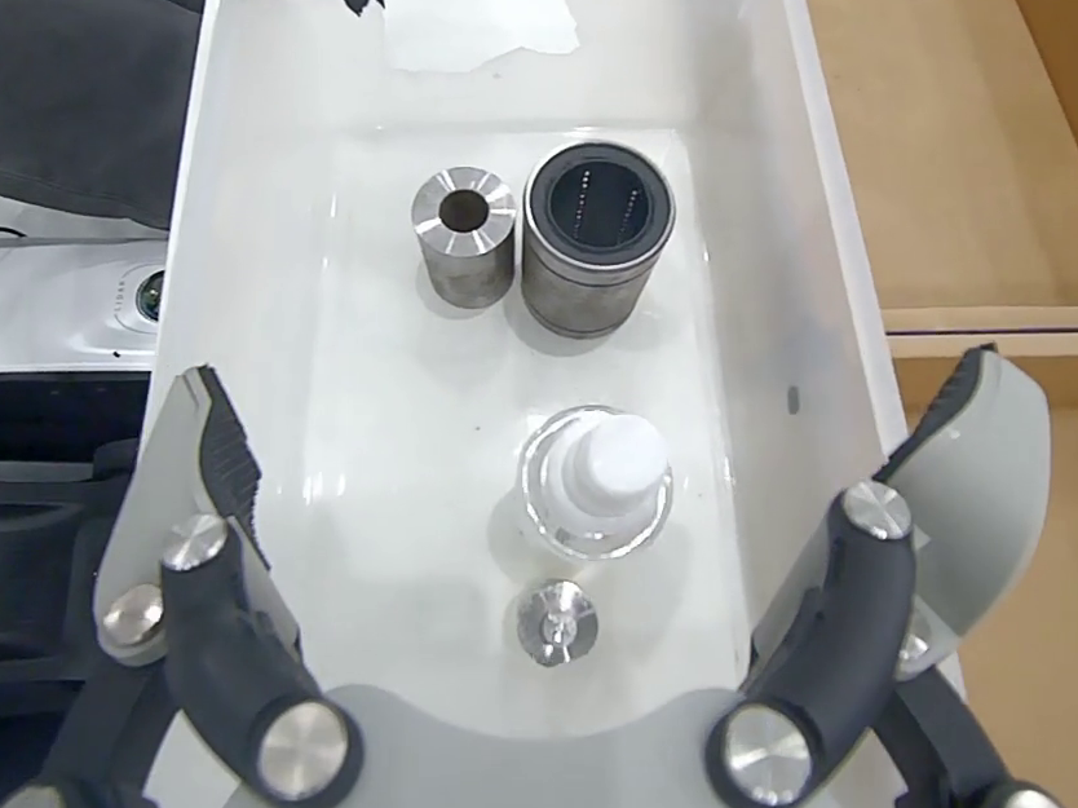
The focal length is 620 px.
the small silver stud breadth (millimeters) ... 25
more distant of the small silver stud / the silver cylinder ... silver cylinder
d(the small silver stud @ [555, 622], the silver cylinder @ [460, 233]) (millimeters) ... 134
